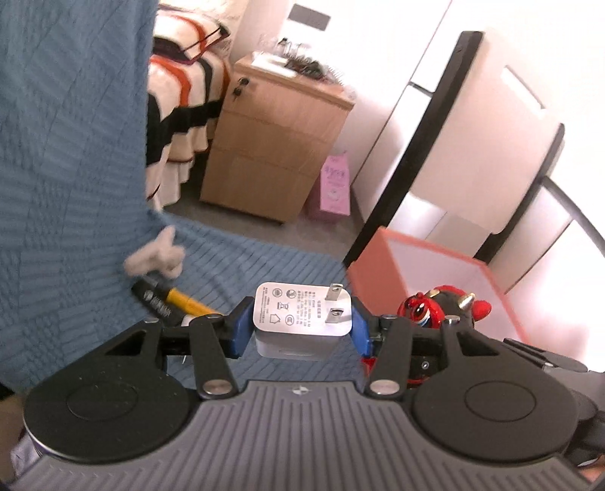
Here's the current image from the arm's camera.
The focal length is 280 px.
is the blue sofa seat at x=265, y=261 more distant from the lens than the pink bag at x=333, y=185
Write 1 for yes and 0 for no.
0
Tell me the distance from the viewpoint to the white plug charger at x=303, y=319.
roughly 130mm
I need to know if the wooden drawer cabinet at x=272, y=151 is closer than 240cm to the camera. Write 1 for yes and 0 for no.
1
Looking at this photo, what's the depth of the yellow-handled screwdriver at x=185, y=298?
roughly 338mm
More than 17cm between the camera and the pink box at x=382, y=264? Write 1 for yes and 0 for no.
1
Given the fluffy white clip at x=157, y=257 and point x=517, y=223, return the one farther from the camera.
point x=517, y=223
